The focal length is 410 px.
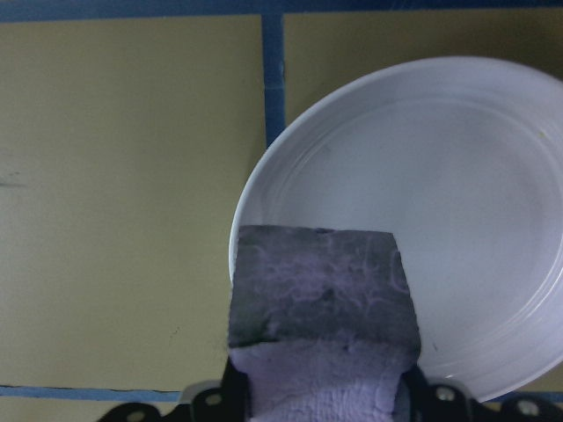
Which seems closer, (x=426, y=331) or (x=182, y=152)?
(x=182, y=152)

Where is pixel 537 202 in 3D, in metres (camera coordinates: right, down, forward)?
(0.131, -0.003, 0.211)

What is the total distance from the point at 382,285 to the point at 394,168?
0.095 metres

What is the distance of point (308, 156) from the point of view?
0.199 meters

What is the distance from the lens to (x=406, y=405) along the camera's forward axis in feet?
0.355

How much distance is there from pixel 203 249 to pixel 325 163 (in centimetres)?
8.6

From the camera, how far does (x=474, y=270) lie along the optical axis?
0.752ft

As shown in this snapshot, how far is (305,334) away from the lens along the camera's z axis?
11.2cm

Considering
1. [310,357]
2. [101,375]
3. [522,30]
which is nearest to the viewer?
[310,357]

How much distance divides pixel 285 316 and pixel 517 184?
0.512 ft

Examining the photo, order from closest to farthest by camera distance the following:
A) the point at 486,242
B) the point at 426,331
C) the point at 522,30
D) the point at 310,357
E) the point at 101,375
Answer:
the point at 310,357
the point at 522,30
the point at 486,242
the point at 426,331
the point at 101,375

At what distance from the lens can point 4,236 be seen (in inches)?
9.20

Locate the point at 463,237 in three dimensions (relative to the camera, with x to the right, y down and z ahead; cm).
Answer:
(9.6, 1.6, 22.2)

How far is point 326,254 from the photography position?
13.6 cm

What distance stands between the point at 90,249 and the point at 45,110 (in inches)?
3.14

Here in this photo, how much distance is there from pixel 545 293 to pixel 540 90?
0.383ft

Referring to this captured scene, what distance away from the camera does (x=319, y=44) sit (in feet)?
0.620

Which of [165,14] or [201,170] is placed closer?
[165,14]

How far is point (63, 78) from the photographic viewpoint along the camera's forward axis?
7.81 inches

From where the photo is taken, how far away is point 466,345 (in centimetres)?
24.6

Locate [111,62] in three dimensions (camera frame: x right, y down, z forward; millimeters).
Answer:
(-84, -70, 195)

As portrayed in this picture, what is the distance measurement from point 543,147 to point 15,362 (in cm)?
34.3

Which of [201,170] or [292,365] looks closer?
[292,365]
